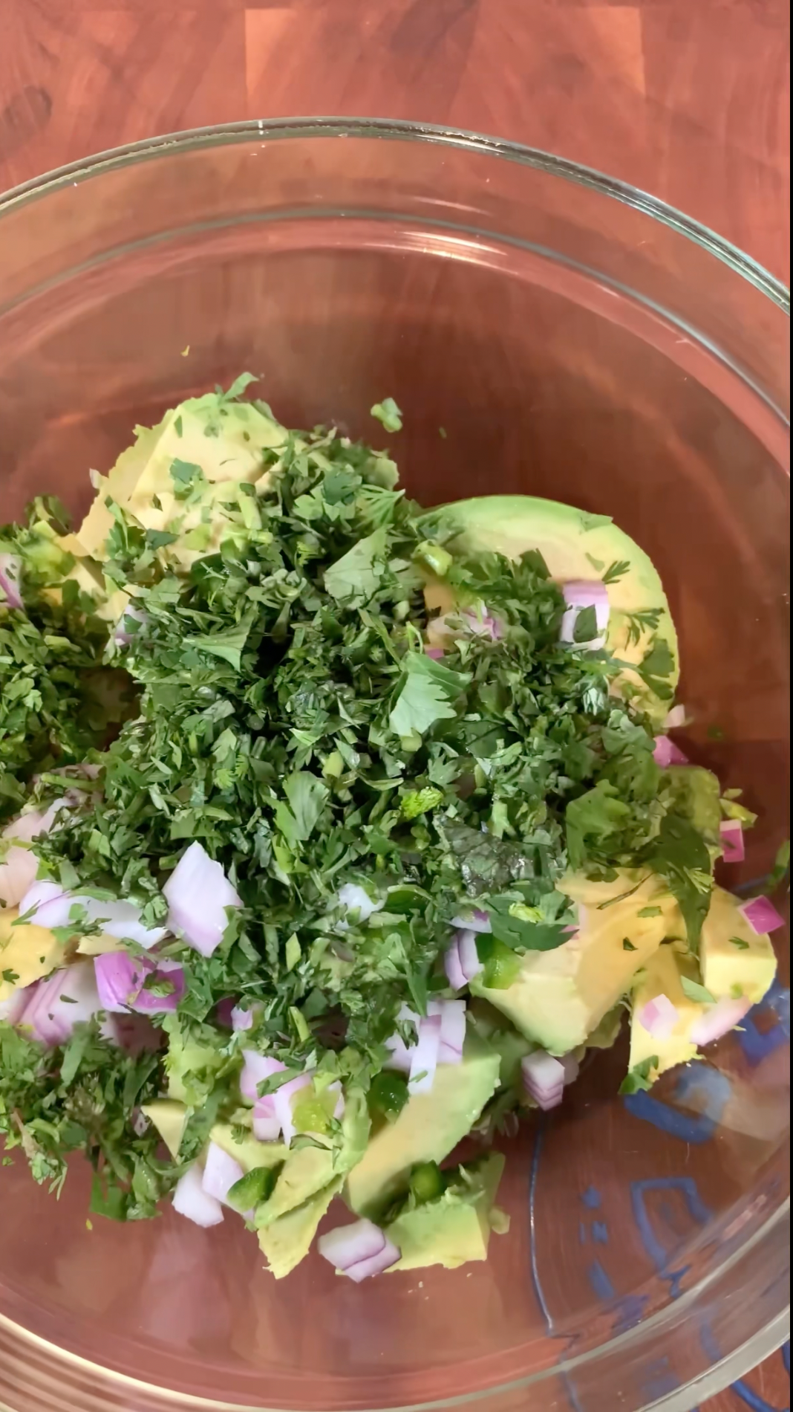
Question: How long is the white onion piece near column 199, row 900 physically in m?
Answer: 0.020 meters

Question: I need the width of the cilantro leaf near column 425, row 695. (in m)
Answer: 0.015 meters

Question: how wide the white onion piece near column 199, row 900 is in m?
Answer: 0.013 meters

